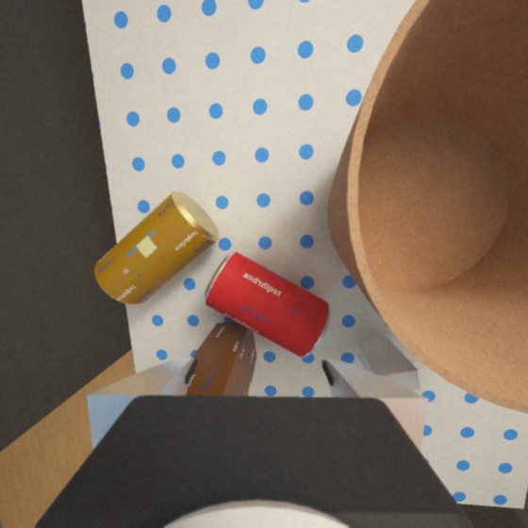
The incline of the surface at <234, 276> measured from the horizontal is 31°.
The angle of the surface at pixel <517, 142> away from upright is 8°.
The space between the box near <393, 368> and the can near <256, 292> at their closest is 0.060 m.
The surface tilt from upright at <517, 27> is 8°.
